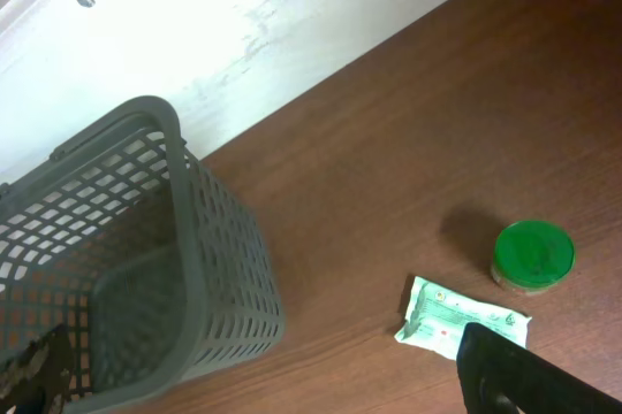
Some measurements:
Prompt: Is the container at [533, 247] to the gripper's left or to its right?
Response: For the container at [533, 247], it's right.

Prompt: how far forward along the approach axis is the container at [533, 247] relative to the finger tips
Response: 24.7 centimetres forward.

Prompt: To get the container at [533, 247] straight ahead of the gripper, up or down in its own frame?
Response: It's down in the gripper's frame.

